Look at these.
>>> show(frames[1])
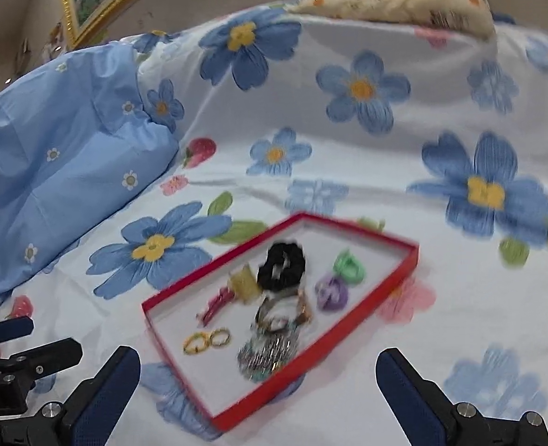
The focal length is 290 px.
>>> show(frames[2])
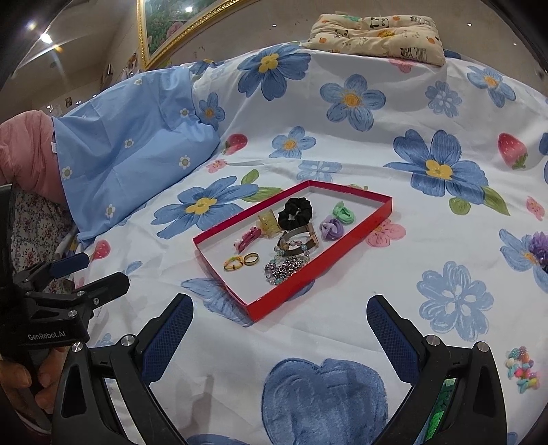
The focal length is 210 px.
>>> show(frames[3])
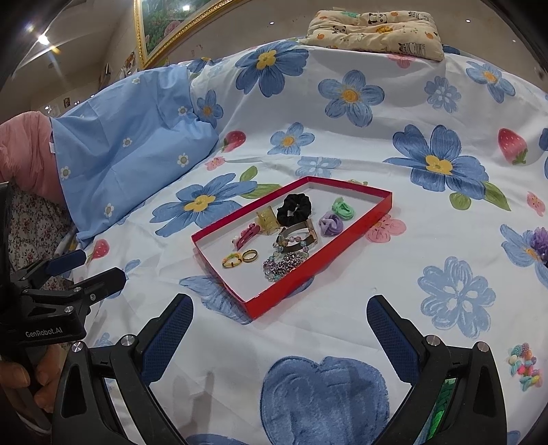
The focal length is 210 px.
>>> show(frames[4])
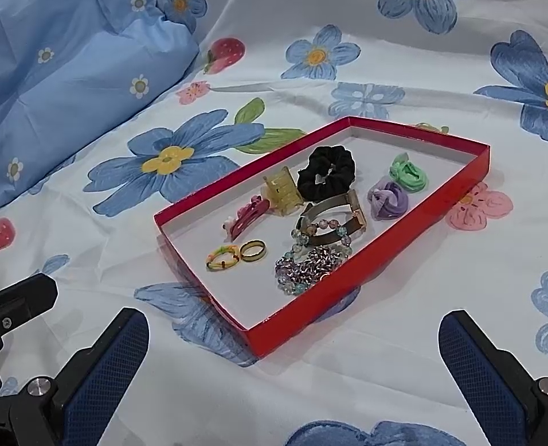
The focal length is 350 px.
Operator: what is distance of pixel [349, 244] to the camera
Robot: 270 mm
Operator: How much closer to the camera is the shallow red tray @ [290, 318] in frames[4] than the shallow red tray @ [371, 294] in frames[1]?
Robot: 46 mm
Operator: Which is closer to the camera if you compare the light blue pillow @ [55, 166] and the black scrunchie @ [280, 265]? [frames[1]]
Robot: The black scrunchie
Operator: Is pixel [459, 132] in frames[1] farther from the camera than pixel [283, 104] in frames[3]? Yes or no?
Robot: No
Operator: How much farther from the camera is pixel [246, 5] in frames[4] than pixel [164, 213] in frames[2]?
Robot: 119 mm
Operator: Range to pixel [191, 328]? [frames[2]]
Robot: 187 mm
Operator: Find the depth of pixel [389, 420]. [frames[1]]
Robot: 168 mm
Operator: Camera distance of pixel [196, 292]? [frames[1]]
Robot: 371 mm
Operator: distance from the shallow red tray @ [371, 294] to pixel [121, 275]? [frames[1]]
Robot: 392 mm
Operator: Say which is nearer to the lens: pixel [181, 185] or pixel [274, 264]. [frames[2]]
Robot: Pixel [274, 264]
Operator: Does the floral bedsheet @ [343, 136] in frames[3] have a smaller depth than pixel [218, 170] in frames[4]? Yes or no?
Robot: No
